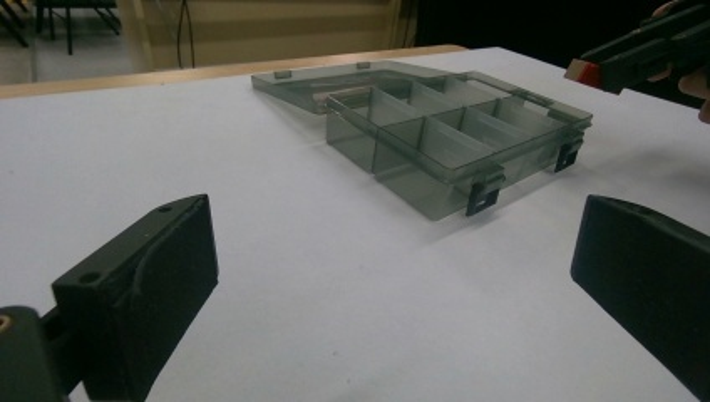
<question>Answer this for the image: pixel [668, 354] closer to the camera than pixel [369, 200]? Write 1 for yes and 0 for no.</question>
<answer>1</answer>
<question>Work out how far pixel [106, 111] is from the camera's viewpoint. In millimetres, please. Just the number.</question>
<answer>314</answer>
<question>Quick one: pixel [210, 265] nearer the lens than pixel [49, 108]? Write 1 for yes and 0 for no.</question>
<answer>1</answer>
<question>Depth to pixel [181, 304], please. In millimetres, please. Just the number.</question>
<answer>76</answer>
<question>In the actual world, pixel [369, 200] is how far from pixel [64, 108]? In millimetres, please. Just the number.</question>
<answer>277</answer>
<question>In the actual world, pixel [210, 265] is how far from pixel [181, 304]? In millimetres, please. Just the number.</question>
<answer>13</answer>
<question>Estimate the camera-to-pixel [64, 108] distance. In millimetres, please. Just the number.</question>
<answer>308</answer>
